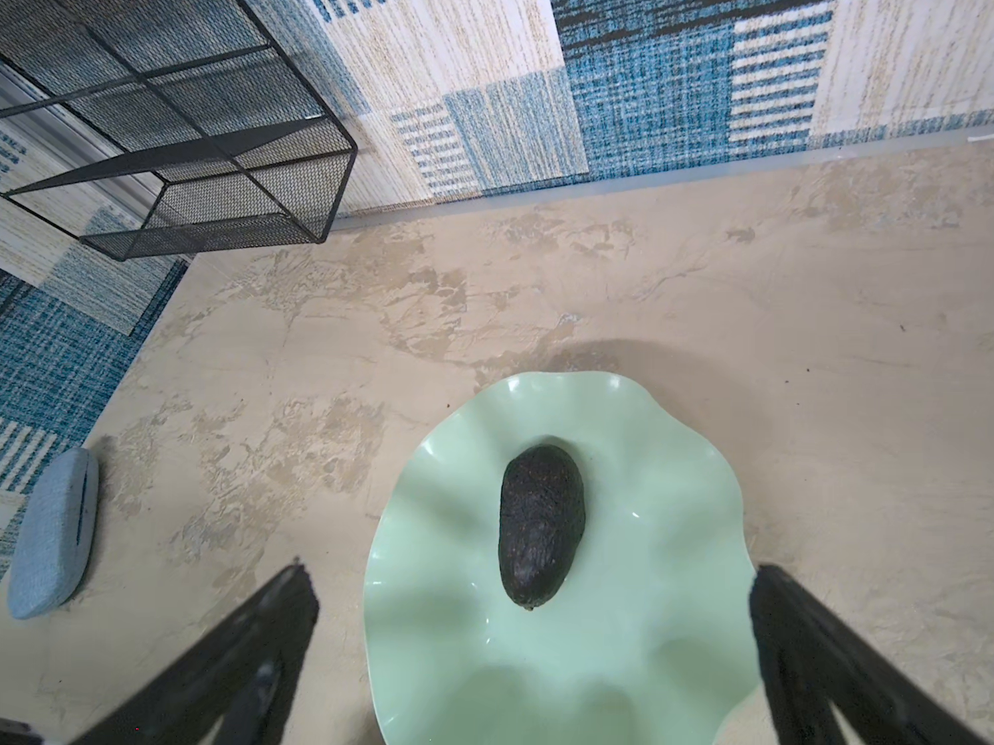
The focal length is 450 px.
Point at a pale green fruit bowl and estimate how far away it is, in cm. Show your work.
Location: (625, 664)
Opposite edges: (369, 559), (748, 559)
Apparent size = 748 − 369 = 379 px
Actual size ≈ 22.2 cm
Depth = focal length × actual size ÷ apparent size = 450 × 22.2 ÷ 379 = 26.4 cm
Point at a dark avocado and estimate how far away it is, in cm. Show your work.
Location: (541, 498)
Opposite edges: (499, 525), (583, 528)
Apparent size = √((583 − 499)² + (528 − 525)²) = 84 px
Actual size ≈ 5.2 cm
Depth = focal length × actual size ÷ apparent size = 450 × 5.2 ÷ 84 = 27.9 cm
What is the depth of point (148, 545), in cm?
43.0
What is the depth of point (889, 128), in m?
0.404
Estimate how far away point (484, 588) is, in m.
0.309
